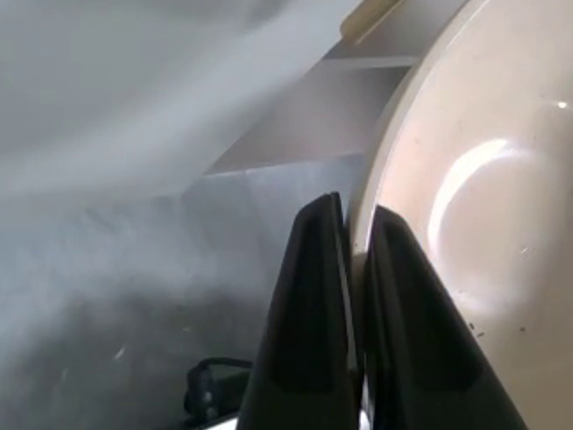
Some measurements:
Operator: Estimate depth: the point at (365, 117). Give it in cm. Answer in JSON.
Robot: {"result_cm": 78.8}
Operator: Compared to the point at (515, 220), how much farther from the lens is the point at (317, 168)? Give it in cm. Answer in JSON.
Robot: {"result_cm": 68.7}
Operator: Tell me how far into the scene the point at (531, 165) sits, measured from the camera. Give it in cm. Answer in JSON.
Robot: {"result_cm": 18.4}
